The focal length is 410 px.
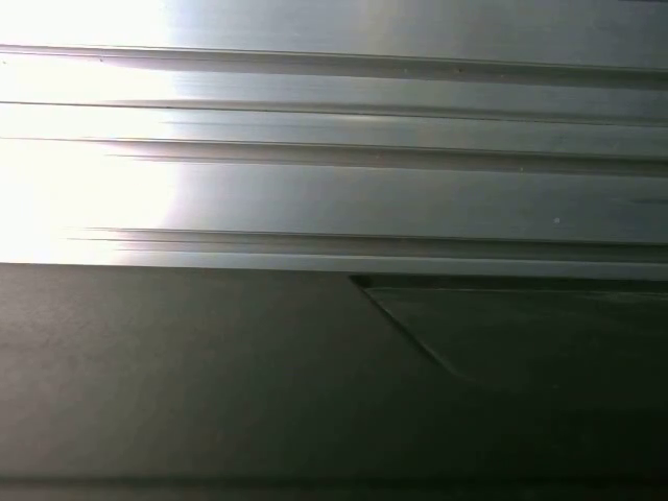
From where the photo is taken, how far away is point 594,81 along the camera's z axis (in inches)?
8.91

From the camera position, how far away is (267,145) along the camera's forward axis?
23.3 centimetres

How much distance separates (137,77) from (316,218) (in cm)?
12.5

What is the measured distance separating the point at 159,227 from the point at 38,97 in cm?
9.3

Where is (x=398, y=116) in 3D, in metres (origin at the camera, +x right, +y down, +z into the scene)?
(0.035, -0.077, 0.228)

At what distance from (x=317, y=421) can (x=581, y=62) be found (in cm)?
23.1

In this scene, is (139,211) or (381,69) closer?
(381,69)

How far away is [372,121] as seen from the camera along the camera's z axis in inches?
9.02

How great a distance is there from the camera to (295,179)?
9.49 inches

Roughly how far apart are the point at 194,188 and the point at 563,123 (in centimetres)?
21.4

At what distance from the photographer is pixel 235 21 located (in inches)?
8.35

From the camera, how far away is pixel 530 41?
219 mm

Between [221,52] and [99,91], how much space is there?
7.1 cm

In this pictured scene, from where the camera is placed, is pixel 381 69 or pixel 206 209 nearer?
pixel 381 69

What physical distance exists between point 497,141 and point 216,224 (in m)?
0.170

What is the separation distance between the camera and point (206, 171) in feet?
0.780

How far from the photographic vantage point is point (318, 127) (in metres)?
0.230

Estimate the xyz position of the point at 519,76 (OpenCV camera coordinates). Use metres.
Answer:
(0.101, -0.098, 0.224)

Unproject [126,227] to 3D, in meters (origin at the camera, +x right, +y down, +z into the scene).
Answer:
(-0.123, -0.017, 0.244)

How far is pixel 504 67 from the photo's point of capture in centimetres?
22.2
